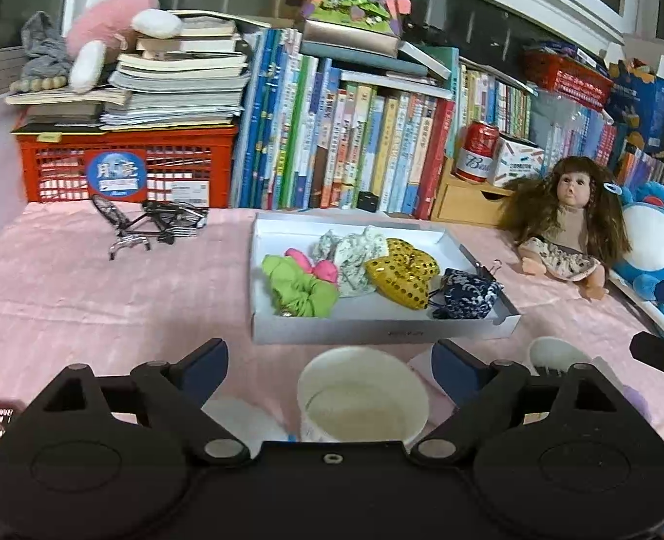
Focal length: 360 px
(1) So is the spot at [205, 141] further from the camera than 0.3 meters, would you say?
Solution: Yes
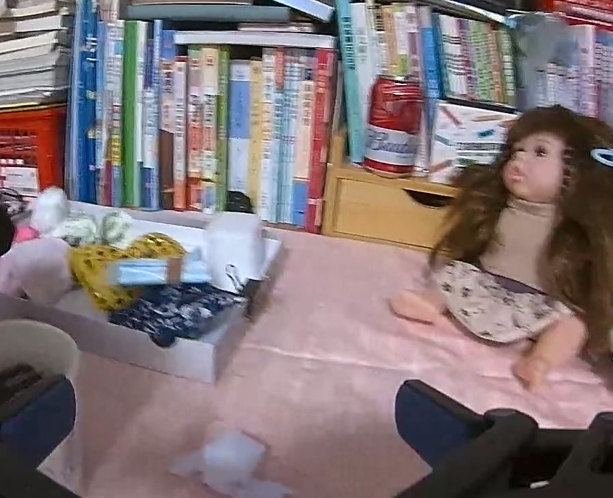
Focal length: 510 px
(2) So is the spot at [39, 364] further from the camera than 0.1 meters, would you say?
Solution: Yes
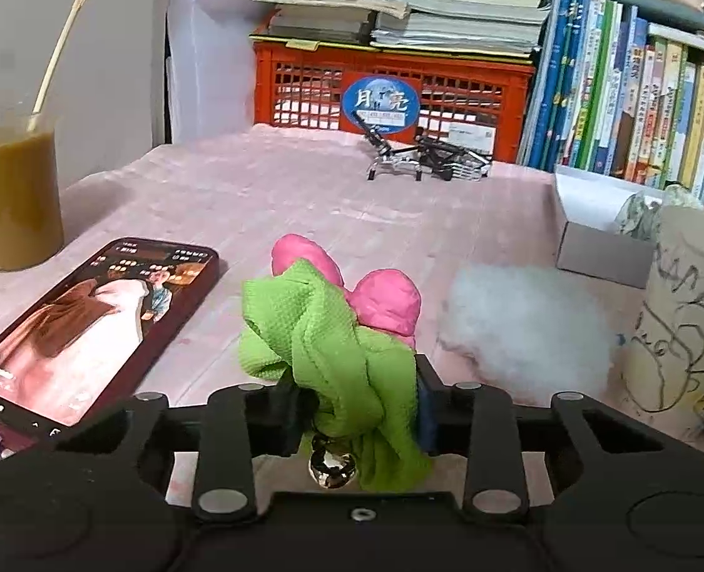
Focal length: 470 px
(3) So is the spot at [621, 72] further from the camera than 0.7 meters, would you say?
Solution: No
